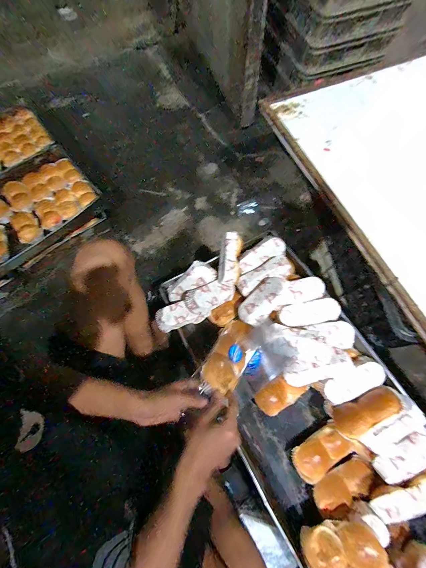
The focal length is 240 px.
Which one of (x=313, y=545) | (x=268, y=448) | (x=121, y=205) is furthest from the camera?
(x=121, y=205)

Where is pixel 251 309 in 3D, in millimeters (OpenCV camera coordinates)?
(96, 64, 590)

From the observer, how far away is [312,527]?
46.5cm

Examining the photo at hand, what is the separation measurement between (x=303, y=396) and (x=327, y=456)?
0.125 meters

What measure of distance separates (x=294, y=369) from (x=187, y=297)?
30.1cm

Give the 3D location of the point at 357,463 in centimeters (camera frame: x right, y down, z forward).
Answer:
(32.1, 40.0, 52.6)

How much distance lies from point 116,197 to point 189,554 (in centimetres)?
101.5

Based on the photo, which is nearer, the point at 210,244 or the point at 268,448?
the point at 268,448

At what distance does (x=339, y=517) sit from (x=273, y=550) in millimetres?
211

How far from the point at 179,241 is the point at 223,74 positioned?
615 millimetres

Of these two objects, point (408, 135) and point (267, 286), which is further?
point (408, 135)

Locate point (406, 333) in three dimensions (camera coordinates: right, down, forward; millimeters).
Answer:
(438, 113, 537)

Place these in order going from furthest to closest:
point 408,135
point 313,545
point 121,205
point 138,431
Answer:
point 121,205 → point 408,135 → point 313,545 → point 138,431

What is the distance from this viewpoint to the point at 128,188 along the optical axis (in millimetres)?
938

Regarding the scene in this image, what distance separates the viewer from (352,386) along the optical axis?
1.742ft

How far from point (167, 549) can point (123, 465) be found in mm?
114

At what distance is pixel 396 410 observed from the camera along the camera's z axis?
47.6 cm

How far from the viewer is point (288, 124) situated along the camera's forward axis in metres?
0.682

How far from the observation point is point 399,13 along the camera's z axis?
0.874 metres

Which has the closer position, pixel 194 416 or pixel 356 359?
pixel 194 416

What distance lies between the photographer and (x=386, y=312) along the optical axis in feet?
1.894

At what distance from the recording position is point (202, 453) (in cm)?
34.3

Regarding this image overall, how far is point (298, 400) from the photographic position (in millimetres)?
580
